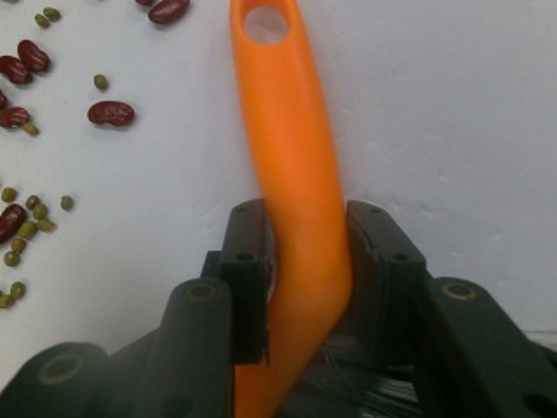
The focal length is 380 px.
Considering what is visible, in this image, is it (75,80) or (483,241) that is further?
(75,80)

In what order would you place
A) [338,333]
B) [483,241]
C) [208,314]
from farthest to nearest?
[483,241], [338,333], [208,314]

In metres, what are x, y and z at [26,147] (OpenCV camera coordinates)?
(-0.087, -0.021, 0.128)

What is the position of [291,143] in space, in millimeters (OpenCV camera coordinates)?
(3, -16, 91)

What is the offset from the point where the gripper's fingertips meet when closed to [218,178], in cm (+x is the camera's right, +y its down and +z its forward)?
(-2.5, -1.8, 0.6)

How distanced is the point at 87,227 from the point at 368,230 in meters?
0.088

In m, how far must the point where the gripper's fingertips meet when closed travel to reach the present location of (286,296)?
0.030

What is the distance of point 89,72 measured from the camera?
0.440 feet

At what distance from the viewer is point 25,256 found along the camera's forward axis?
117 mm

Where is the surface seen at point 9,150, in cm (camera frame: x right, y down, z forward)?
(-9.3, -2.0, 12.8)

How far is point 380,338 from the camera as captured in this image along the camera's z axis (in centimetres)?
7.4

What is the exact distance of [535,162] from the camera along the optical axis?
112 millimetres

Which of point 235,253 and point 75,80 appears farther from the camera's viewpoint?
point 75,80

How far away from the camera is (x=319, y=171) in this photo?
90 mm

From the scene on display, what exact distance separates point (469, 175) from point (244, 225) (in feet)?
0.235

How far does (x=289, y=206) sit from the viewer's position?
8.9cm

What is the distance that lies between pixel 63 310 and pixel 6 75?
89mm

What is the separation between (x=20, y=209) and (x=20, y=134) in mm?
29

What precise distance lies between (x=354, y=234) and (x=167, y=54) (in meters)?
0.095

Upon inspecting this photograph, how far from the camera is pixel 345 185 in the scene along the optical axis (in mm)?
115

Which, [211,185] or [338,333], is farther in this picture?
[211,185]

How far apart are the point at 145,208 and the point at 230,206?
27mm

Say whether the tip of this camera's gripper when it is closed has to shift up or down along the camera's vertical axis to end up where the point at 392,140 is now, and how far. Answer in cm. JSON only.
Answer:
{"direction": "up", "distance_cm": 3.0}

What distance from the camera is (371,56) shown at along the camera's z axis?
0.126 metres

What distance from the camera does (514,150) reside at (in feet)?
0.372

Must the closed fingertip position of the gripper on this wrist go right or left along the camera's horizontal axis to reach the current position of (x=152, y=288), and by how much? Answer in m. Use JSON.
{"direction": "left", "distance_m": 0.044}

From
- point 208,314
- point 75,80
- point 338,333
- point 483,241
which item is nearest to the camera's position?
point 208,314
